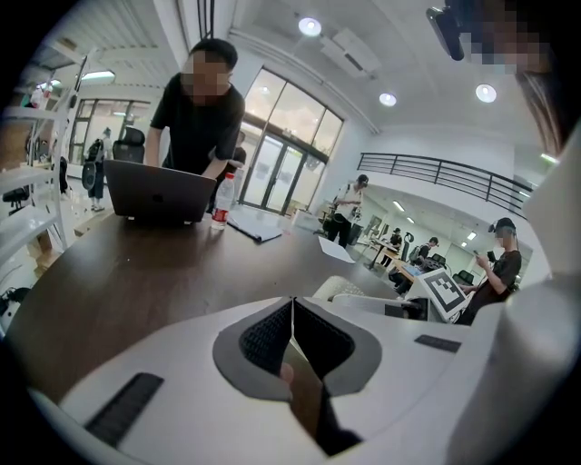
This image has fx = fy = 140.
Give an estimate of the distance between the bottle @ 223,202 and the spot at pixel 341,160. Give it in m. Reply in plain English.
approx 4.81 m

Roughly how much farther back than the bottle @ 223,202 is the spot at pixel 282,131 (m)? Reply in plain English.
3.00 m farther.

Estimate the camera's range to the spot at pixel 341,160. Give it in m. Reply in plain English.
Roughly 4.23 m.

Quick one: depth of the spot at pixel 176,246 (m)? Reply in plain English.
0.32 m from the camera.

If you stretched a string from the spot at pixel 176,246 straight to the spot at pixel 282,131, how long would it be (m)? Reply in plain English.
Looks like 4.33 m.

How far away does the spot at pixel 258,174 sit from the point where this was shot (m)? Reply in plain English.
About 3.79 m from the camera.

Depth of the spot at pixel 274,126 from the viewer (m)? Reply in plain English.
The depth is 3.36 m.

